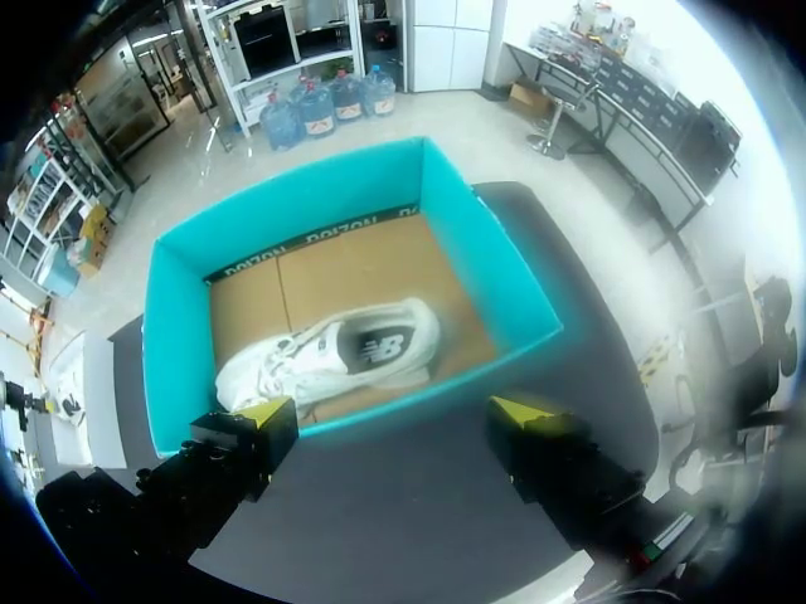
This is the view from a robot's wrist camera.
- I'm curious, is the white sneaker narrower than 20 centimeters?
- Yes
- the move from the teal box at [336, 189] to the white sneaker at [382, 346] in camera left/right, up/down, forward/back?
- 6 centimeters to the right, 20 centimeters down, 4 centimeters back
